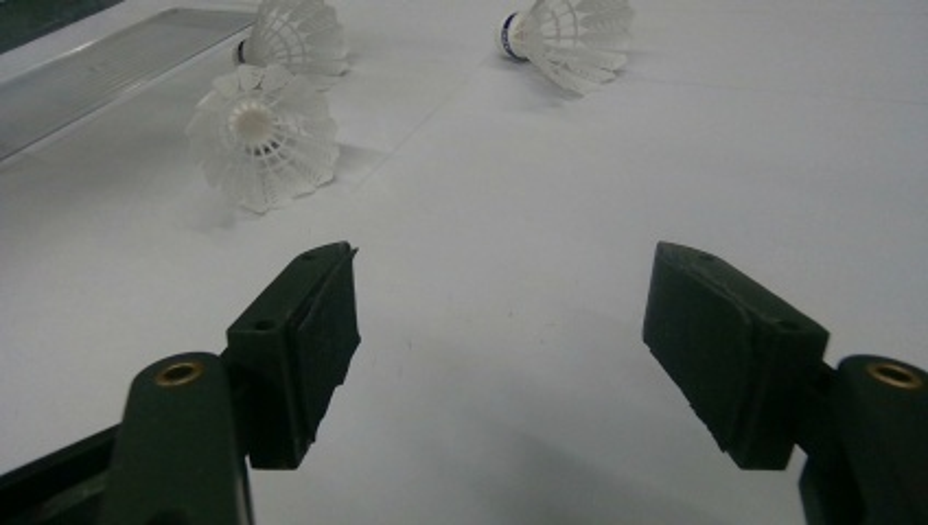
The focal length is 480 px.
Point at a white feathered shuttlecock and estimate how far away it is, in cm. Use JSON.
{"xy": [261, 125], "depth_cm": 21.3}
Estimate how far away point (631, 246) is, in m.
0.178
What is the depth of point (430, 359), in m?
0.155
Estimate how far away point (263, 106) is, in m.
0.209
